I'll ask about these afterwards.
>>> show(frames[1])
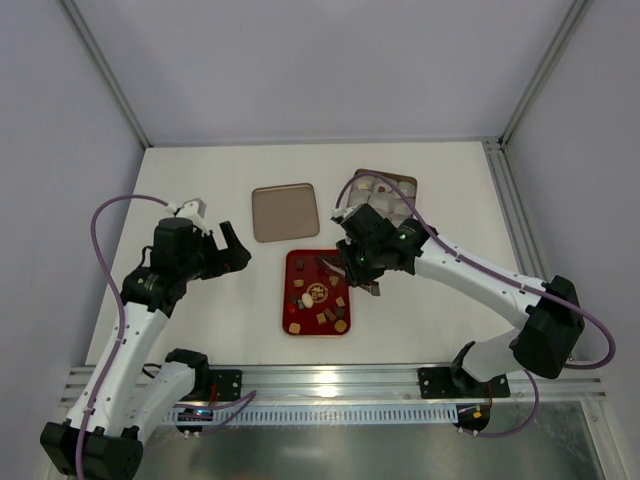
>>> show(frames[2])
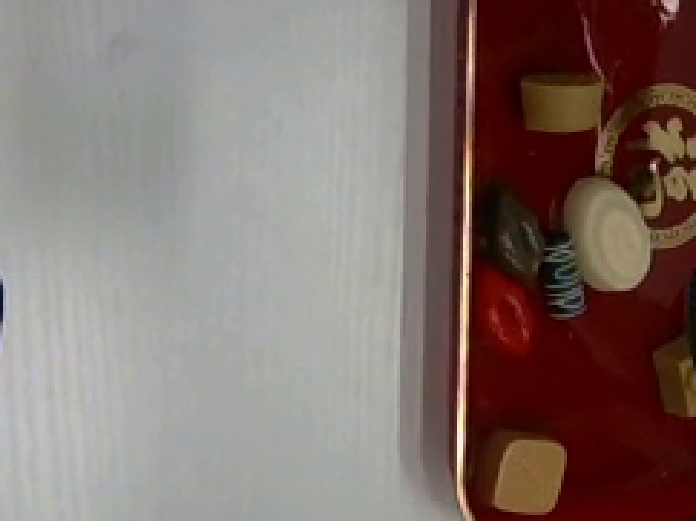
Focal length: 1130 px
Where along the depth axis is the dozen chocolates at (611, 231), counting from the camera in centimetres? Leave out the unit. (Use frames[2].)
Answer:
35.9
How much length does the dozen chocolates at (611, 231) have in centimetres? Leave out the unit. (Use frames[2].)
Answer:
3.8
